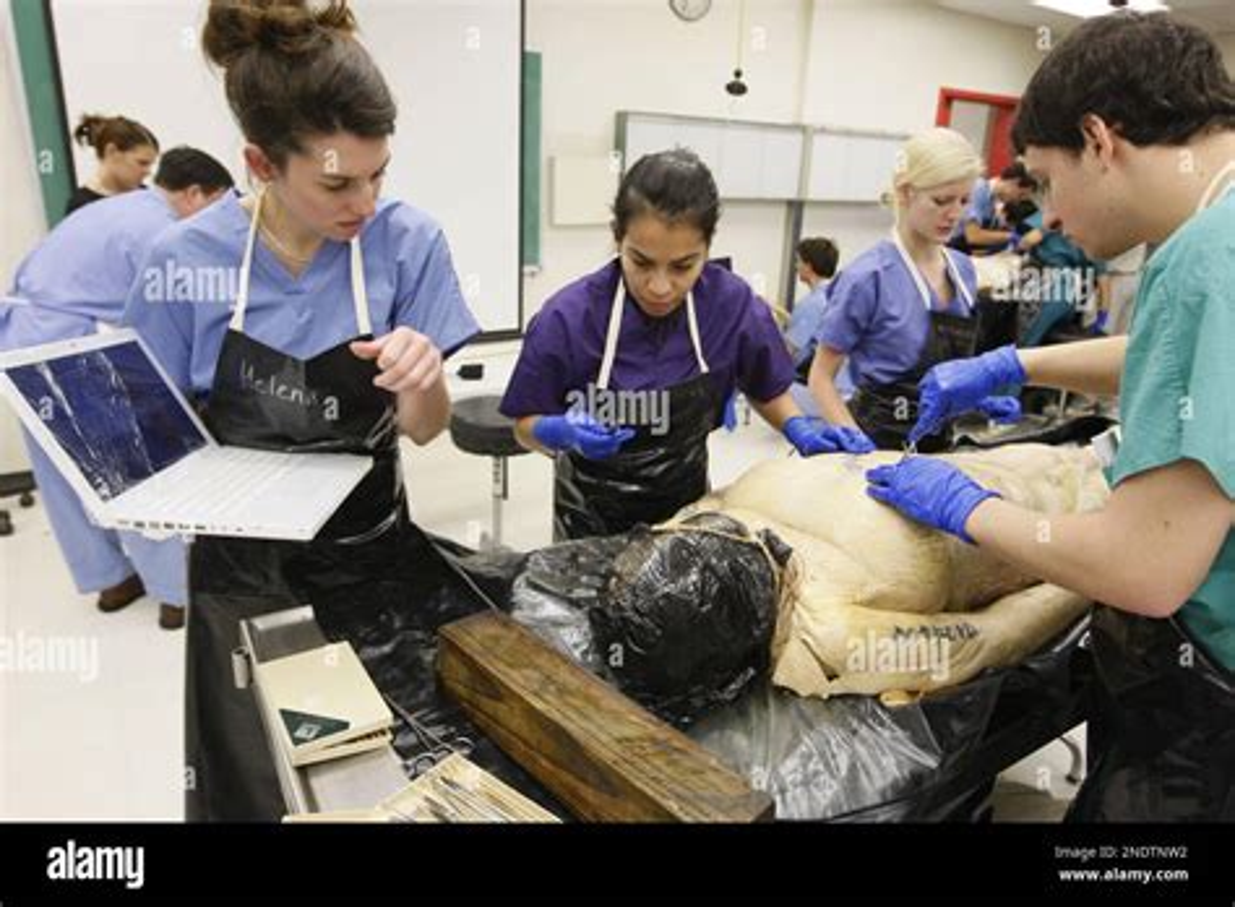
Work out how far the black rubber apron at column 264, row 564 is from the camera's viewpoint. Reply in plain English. From the viewpoint of this photo, the black rubber apron at column 264, row 564 is 1.32 m away.
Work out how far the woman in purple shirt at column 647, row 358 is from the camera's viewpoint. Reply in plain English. From the viewpoint of this photo, the woman in purple shirt at column 647, row 358 is 1.64 m away.
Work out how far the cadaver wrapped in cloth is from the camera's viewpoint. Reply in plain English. From the viewpoint of this photo, the cadaver wrapped in cloth is 1.27 m away.
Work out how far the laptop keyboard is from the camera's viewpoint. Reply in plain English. From the viewpoint of this photo, the laptop keyboard is 1.19 m away.
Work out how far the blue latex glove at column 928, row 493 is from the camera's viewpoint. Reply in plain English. From the viewpoint of this photo, the blue latex glove at column 928, row 493 is 1.23 m away.
